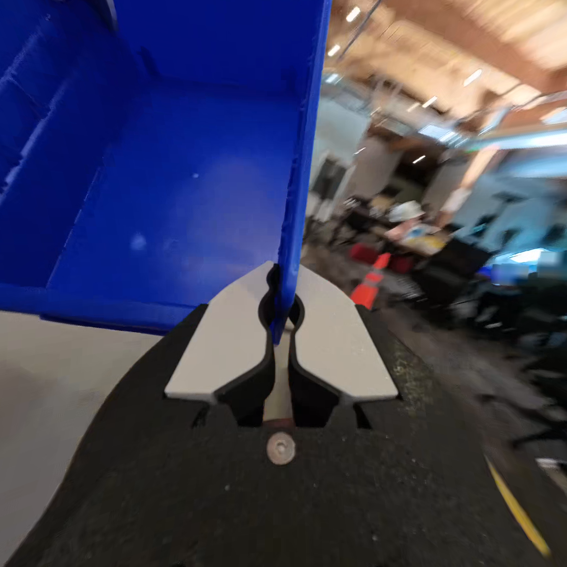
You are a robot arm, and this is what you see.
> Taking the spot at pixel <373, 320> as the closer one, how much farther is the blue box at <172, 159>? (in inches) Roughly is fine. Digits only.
6
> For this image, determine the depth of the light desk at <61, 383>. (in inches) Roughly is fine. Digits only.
12
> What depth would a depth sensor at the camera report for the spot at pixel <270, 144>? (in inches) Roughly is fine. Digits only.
10
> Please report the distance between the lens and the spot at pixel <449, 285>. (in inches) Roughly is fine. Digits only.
101
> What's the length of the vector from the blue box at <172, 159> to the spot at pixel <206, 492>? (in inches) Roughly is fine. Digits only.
11
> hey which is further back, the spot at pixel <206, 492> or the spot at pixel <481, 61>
spot at pixel <481, 61>
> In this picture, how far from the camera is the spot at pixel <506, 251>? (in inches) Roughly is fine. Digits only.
163
